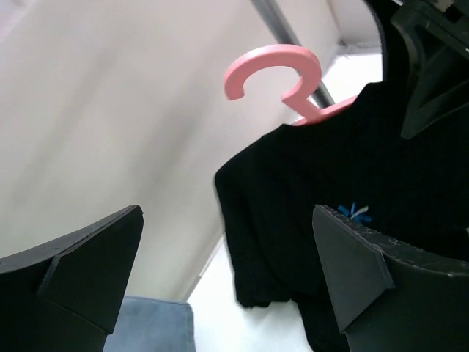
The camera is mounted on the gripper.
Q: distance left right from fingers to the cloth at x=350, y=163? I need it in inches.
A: Measured left/right from the fingertips, the cloth at x=350, y=163 sits 5.1 inches right.
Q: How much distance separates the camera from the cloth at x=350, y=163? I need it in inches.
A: The picture puts the cloth at x=350, y=163 at a depth of 12.2 inches.
